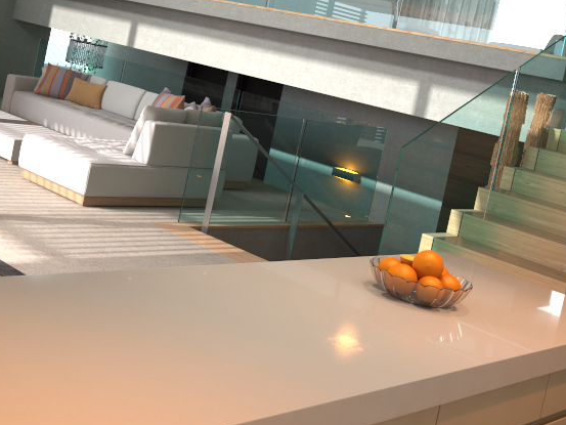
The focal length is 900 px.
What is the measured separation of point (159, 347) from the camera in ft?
6.41

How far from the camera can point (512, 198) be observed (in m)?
6.68

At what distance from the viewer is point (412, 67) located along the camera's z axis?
8.67m

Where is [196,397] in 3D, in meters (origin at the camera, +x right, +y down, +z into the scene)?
(-0.16, 0.34, 1.75)

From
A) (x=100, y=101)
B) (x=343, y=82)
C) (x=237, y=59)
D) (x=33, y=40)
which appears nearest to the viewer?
(x=343, y=82)

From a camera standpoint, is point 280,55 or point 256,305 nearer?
point 256,305

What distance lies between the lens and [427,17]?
846 cm

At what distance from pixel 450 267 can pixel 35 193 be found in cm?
473

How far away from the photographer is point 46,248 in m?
5.85

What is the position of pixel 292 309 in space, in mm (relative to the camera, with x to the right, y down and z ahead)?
(22, 253, 2458)

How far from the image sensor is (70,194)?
24.1 ft

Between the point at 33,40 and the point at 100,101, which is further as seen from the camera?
the point at 33,40

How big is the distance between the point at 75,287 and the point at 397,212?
12.8 ft

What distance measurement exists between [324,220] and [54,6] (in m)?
5.95

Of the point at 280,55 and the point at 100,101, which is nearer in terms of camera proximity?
the point at 280,55

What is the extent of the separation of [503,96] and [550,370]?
4146 millimetres

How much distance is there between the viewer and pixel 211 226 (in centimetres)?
764

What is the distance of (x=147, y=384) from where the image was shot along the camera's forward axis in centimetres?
175

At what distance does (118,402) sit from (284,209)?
22.5ft

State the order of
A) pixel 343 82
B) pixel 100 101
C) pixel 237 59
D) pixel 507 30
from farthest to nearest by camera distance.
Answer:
pixel 100 101
pixel 237 59
pixel 343 82
pixel 507 30

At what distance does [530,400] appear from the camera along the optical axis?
2704 mm

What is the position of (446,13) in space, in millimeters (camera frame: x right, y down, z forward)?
(1520, -1833, 8330)

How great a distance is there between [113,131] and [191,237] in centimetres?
299
